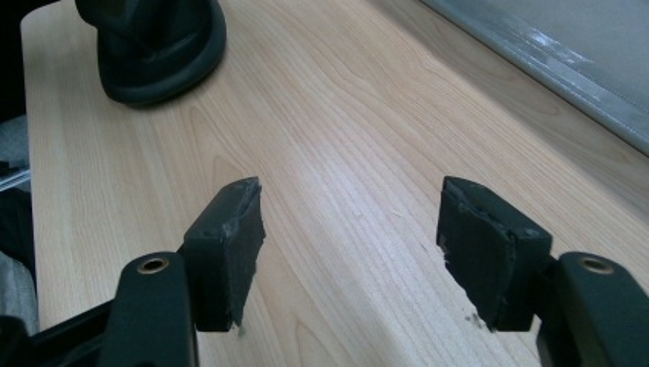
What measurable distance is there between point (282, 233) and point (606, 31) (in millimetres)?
304

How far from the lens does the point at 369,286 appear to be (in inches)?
7.11

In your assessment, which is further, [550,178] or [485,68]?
[485,68]

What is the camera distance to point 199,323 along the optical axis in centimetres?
7.3

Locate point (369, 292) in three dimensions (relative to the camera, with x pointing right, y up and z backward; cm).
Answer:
(2.5, -5.9, -17.9)

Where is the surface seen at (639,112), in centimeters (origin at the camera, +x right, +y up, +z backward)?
(21.0, 4.7, -22.0)

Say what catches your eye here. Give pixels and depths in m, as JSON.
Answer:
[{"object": "tabletop", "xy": [351, 199], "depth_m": 0.210}]

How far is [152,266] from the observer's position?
0.068m

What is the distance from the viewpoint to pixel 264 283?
18.7cm

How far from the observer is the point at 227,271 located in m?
0.070

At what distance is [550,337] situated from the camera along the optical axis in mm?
66

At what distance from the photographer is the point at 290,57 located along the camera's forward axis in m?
0.290

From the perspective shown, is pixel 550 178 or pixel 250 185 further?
pixel 550 178

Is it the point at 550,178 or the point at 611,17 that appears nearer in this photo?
the point at 550,178

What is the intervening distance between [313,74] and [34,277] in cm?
23.8

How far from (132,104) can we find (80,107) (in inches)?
1.86

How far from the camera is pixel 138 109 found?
27.2 cm

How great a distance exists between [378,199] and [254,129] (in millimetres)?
108
